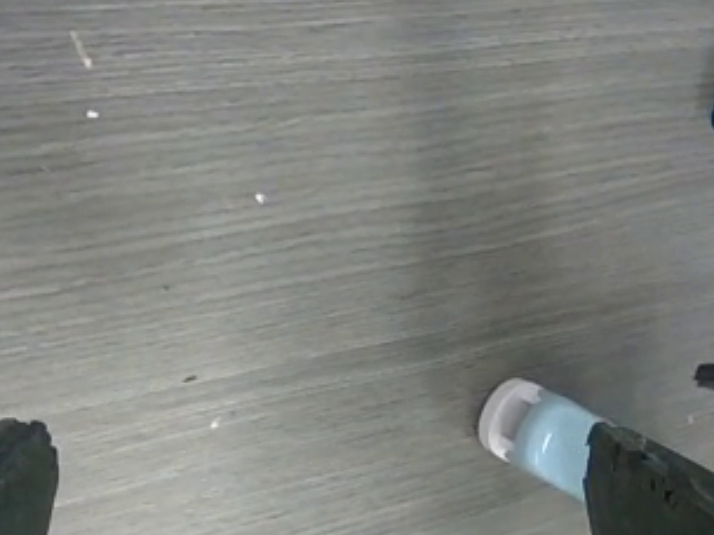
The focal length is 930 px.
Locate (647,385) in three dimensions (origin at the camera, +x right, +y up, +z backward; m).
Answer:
(0.115, -0.047, -0.367)

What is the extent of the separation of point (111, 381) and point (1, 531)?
15.6 centimetres

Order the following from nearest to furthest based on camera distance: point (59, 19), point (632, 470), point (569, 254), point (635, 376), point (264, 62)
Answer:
point (632, 470)
point (59, 19)
point (264, 62)
point (569, 254)
point (635, 376)

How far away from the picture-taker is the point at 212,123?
0.912ft

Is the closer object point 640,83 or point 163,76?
point 163,76

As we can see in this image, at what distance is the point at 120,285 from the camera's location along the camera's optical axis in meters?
0.273

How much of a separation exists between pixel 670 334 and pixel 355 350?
13.8cm

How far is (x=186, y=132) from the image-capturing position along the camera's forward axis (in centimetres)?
27.5

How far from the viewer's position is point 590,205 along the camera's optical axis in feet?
1.122

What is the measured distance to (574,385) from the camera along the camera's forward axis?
351mm

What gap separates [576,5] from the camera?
327 mm

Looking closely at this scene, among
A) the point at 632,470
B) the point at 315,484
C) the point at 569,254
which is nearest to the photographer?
the point at 632,470

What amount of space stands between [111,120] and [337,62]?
0.073m

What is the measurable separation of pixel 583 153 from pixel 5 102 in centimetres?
19.7

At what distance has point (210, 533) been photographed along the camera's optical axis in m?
0.296

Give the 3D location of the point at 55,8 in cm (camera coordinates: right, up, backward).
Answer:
(-8.3, 7.1, -25.5)

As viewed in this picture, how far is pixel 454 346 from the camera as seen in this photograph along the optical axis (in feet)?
1.068

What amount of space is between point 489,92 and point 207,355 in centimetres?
12.9

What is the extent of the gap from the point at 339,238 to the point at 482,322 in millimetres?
65

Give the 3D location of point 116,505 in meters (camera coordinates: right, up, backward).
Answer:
(-0.075, -0.074, -0.281)

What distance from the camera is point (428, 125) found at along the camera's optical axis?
0.309 meters

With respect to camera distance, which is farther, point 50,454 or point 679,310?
point 679,310

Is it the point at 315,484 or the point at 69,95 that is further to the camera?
the point at 315,484
